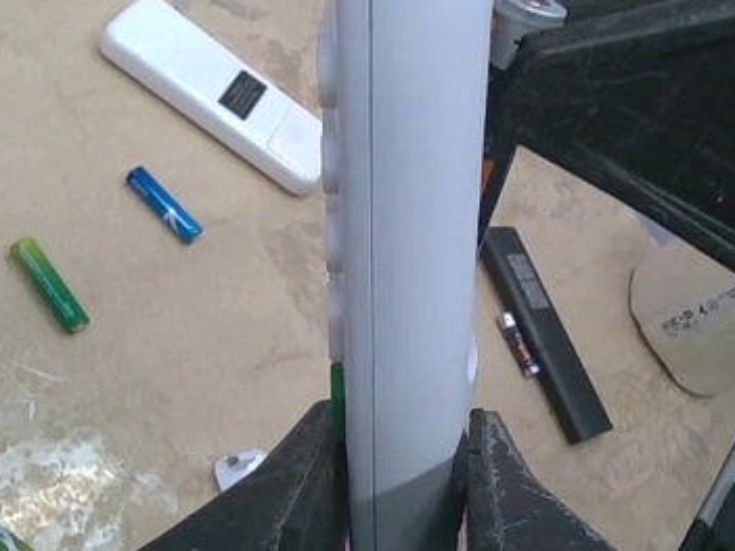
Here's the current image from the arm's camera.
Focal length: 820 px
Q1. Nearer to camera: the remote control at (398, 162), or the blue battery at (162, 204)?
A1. the remote control

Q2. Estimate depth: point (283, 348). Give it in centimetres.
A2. ~40.6 cm

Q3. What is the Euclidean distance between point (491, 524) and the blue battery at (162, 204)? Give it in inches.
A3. ~13.2 in

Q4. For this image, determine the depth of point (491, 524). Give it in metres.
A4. ~0.091 m

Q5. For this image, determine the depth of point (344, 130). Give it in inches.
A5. ~3.7 in

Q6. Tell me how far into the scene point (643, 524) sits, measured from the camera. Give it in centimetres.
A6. ~49.2 cm

